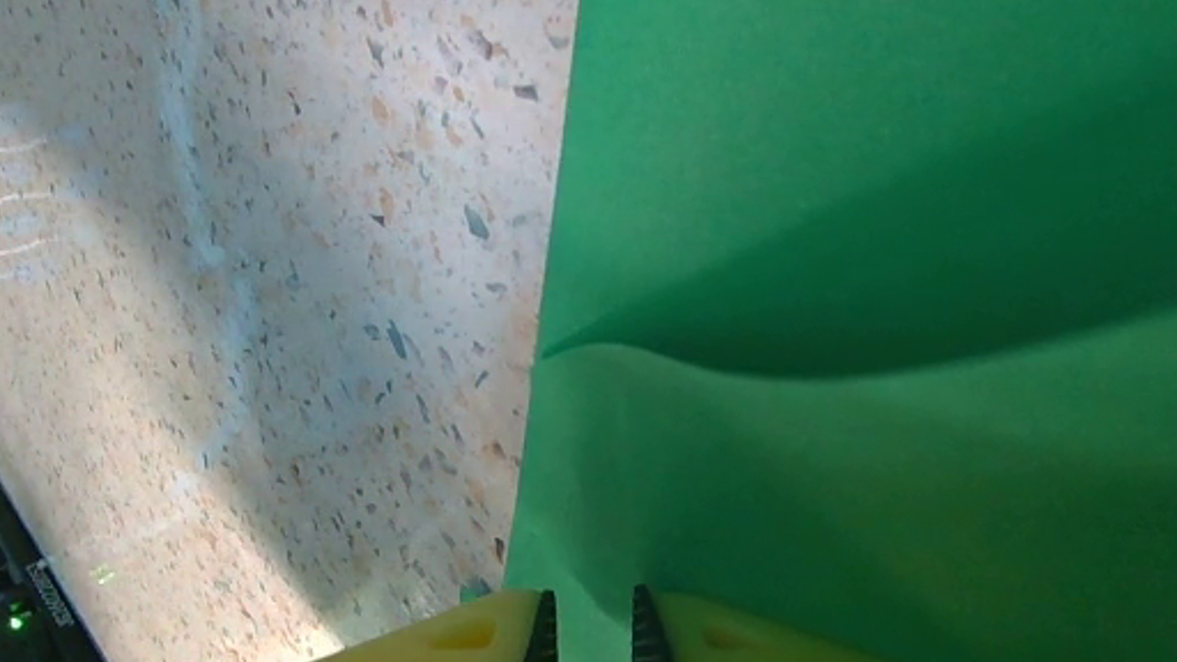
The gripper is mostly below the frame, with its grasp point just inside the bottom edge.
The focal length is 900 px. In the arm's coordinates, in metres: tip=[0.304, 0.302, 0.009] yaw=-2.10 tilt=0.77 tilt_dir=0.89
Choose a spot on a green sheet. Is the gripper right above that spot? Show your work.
Green sheet: pixel (927, 364)
Going straight down, the gripper lands at: (620, 617)
Error right in the picture ≈ 0.030 m
Error up in the picture ≈ 0.038 m
Picture right, in the arm's axes = (cos(yaw), sin(yaw)) = (cos(-2.10), sin(-2.10)) = (-0.505, -0.863)
Picture up, in the arm's axes = (-sin(yaw), cos(yaw)) = (0.863, -0.505)
Move = error right × picture right + error up × picture up = 0.030 × (-0.505, -0.863) + 0.038 × (0.863, -0.505) = (0.018, -0.045) m
New position = tip + move = (0.304, 0.302) + (0.018, -0.045) = (0.322, 0.257) m
Distance to move = √(0.018² + (-0.045)²) = 0.048 m
Lined up (within 0.02 m)? 0.048 ≥ 0.02, so no
